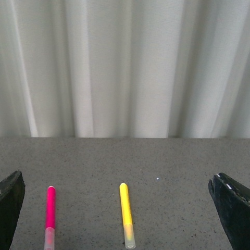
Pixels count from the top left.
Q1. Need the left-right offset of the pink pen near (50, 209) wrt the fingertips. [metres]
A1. Left: 0.092 metres

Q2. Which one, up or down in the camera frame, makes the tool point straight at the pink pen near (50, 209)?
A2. Down

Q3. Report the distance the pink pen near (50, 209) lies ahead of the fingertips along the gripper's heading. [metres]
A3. Approximately 0.163 metres

